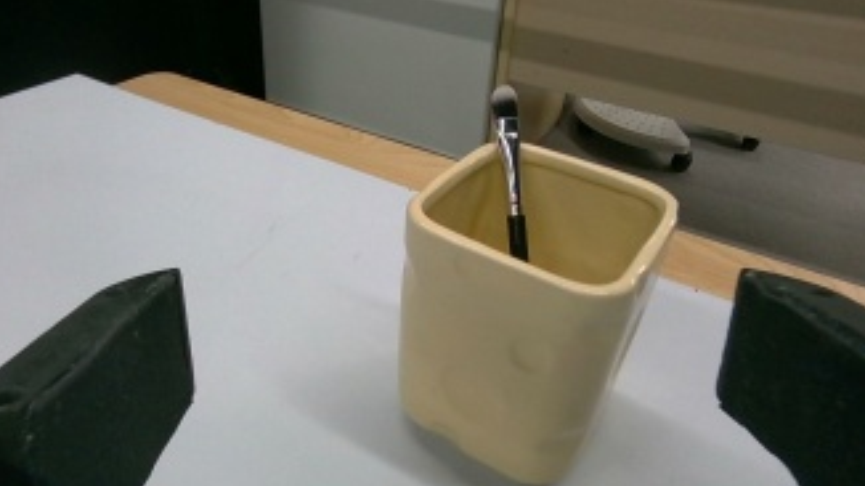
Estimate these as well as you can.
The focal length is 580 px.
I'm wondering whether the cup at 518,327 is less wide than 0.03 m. no
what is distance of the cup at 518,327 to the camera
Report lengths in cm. 18.5 cm from the camera.
